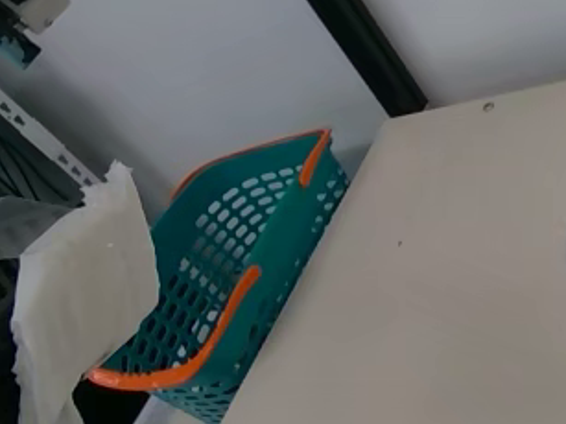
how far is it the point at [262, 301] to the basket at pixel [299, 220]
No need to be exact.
112 millimetres

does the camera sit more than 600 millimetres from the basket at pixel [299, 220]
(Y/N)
Y

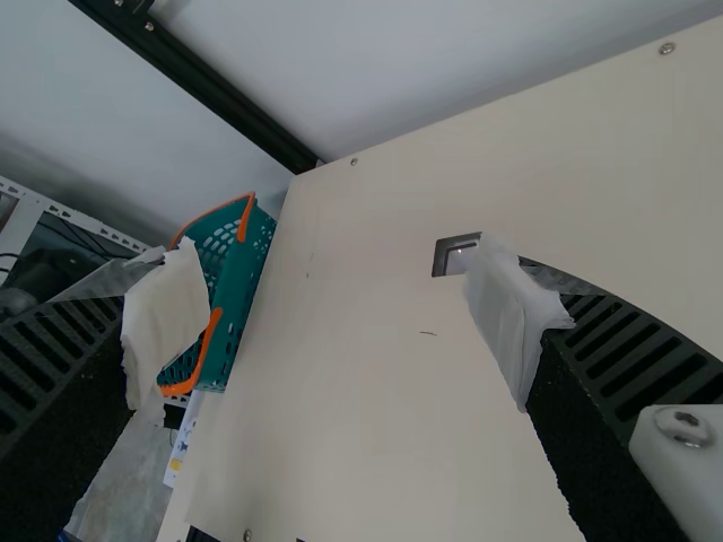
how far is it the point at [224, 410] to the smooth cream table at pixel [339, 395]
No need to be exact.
248 millimetres

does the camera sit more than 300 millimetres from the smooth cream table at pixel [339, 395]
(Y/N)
Y

